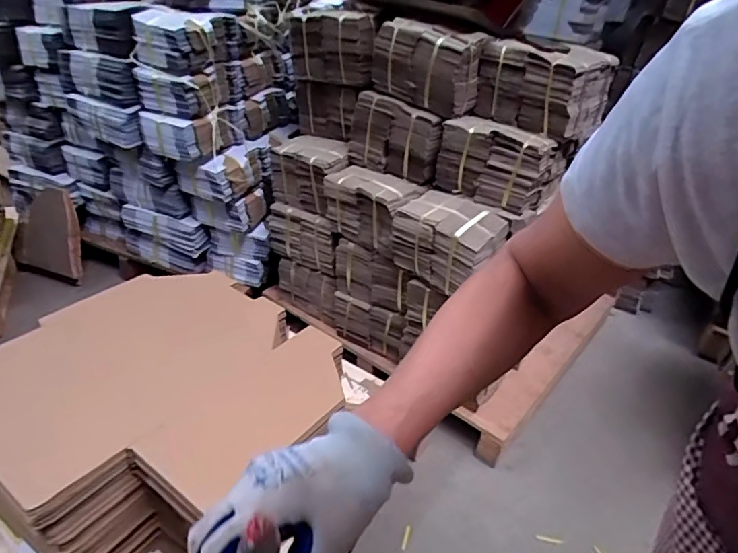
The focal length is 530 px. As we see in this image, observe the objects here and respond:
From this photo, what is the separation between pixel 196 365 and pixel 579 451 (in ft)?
4.094

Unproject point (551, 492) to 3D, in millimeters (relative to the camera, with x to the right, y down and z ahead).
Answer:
(492, 583, 1431)

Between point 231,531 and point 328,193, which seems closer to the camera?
point 231,531

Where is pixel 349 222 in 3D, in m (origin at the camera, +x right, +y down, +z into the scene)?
(-0.054, -0.148, 1.455)

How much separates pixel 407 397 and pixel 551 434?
5.137ft

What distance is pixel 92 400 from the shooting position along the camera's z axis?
1.033 m

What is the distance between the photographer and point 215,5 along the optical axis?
155.3cm

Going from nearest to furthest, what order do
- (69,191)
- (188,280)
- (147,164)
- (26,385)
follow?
(26,385) → (188,280) → (147,164) → (69,191)

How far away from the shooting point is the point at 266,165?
171.5 cm

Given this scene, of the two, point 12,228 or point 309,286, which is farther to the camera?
point 12,228

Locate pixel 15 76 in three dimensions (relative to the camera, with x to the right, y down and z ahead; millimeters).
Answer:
(-1113, -631, 1676)

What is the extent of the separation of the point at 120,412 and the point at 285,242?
0.773m

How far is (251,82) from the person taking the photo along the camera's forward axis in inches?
68.73

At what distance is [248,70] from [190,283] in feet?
2.753

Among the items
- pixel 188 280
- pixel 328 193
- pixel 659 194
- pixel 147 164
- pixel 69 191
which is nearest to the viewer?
pixel 659 194

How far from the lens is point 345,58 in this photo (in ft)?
4.714

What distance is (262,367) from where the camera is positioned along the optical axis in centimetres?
112.2

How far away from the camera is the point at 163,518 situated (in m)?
0.981

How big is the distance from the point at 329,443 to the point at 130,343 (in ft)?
2.936

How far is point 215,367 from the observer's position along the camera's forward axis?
1.143m

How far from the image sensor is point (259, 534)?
10.54 inches

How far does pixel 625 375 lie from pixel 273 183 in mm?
1427

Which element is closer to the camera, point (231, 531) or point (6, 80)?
point (231, 531)
